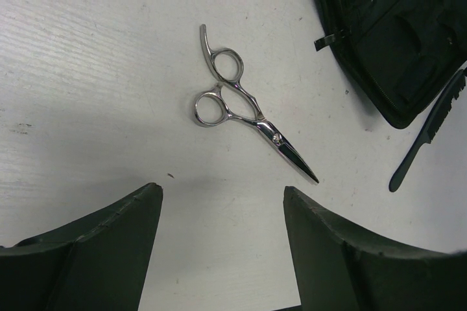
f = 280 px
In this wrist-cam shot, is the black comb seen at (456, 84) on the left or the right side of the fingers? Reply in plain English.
The side of the gripper that the black comb seen at (456, 84) is on is the right.

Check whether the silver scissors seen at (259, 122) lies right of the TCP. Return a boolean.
true

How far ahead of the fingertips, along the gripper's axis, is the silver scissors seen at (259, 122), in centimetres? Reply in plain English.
Along the gripper's pointing direction, the silver scissors seen at (259, 122) lies ahead of the fingertips by 7.9 centimetres.

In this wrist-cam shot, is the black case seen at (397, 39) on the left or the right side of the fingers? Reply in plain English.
To reach the black case seen at (397, 39), the hand has to go right.

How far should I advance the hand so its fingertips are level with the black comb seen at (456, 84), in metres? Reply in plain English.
Along the gripper's pointing direction, the black comb seen at (456, 84) lies ahead of the fingertips by 0.239 metres.

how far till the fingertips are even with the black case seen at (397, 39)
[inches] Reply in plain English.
Measured along the approach axis, the fingertips are short of the black case seen at (397, 39) by 6.8 inches.

